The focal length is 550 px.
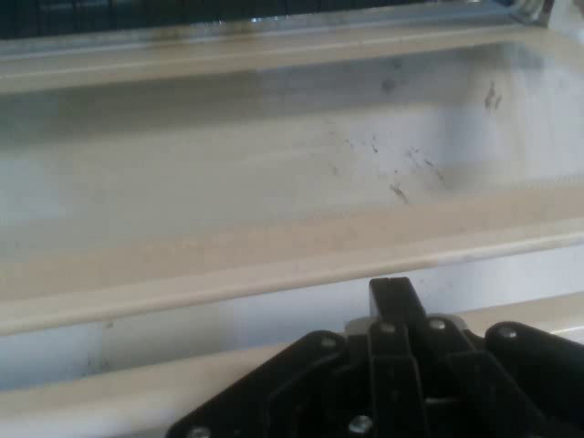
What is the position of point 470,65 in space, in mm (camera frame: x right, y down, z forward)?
(130, -112, 407)

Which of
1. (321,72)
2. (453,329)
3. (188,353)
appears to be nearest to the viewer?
(453,329)

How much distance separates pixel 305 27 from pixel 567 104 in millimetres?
197

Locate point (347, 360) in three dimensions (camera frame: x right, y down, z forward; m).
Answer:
(0.013, 0.034, 0.131)

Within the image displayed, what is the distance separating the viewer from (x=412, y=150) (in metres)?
0.38

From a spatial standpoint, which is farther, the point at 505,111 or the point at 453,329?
the point at 505,111

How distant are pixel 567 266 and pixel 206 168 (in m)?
0.25

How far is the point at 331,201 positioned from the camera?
1.202 feet

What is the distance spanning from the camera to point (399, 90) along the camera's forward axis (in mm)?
395

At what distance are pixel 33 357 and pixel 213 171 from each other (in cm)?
15.5

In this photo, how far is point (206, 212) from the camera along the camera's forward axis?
36.5 cm

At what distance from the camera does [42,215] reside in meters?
0.36

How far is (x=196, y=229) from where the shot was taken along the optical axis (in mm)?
364

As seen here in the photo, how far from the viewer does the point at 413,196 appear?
0.37 metres

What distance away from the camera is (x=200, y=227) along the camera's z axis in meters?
0.36

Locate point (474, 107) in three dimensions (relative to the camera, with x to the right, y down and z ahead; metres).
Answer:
(0.130, -0.080, 0.397)

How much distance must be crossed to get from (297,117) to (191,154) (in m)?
0.08

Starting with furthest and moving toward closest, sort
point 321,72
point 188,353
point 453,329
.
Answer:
point 321,72, point 188,353, point 453,329

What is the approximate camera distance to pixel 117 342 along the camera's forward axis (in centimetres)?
32.9

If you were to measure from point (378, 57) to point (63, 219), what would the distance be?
0.24m

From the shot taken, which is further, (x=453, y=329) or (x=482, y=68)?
(x=482, y=68)

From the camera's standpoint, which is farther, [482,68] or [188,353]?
[482,68]
